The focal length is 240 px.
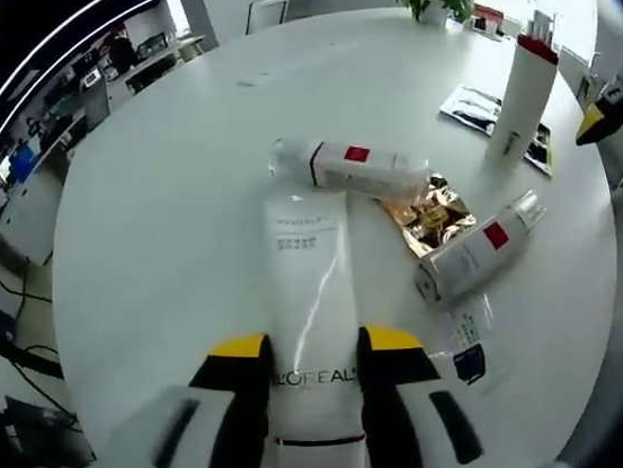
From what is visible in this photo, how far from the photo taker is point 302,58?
369mm

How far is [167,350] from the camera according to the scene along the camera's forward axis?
0.428 ft

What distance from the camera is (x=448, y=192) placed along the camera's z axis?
161mm

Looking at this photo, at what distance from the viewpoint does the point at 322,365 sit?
0.096m

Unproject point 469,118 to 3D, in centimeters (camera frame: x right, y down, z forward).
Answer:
(18.3, -12.9, 20.5)

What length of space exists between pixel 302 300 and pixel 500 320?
127 mm

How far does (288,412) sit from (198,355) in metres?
0.068

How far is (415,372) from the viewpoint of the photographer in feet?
0.213

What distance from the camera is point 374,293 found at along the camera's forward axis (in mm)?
135

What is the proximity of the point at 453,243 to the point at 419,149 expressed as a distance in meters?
0.115

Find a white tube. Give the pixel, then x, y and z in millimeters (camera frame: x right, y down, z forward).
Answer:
(309, 291), at (-1, 29, 116)

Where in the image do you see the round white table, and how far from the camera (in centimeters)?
(168, 177), 22.9 centimeters

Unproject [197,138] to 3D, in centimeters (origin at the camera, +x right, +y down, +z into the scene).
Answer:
(-14.6, -12.1, 26.1)

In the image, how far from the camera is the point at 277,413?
104 millimetres

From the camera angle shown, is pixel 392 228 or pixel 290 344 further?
pixel 392 228

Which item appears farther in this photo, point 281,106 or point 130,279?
point 281,106

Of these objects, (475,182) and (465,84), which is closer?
(475,182)

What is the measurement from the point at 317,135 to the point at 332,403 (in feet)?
0.722

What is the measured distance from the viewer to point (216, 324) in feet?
0.453
